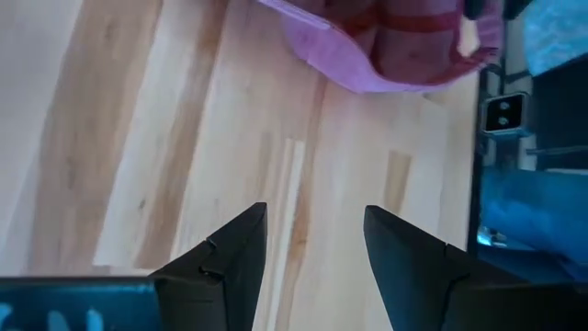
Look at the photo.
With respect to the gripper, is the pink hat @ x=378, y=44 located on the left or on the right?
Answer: right
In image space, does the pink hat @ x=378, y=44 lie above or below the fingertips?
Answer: above
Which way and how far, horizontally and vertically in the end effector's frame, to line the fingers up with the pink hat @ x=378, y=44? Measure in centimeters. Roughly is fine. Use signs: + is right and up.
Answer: (7, 7)
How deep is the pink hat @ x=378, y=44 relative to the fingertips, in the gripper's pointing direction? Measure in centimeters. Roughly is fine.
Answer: 21
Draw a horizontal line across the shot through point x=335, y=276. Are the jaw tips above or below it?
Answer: above
